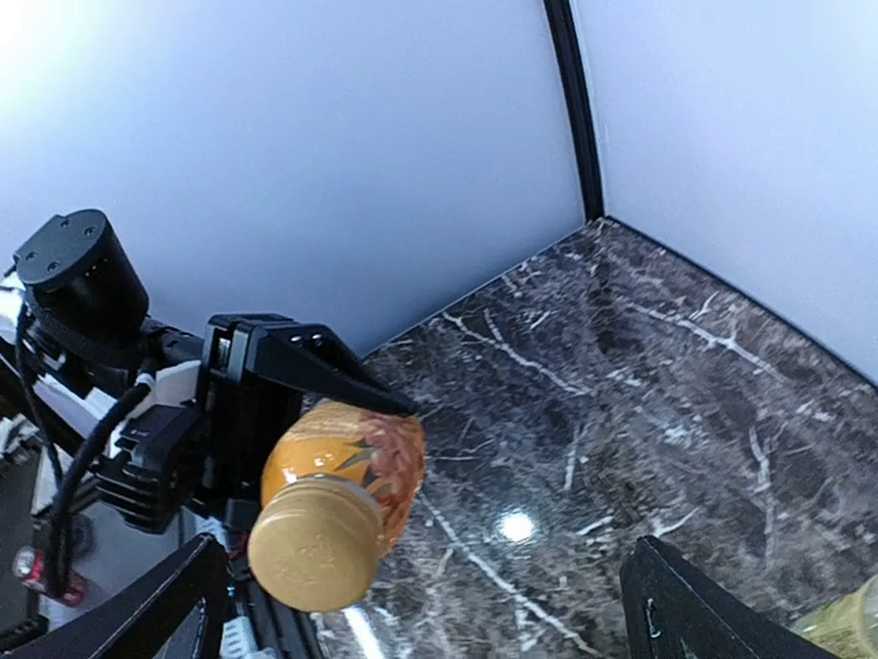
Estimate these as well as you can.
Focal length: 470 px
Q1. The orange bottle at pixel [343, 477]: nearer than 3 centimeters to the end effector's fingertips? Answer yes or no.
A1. No.

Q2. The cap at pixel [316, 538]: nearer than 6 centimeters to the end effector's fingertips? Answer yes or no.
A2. Yes.

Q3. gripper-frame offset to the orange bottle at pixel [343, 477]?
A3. Left by 2.9 centimeters, down by 2.3 centimeters, forward by 5.5 centimeters.

